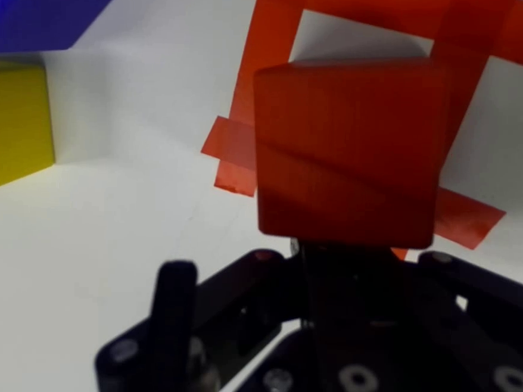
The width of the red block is 2 inches.
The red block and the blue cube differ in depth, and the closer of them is the red block.
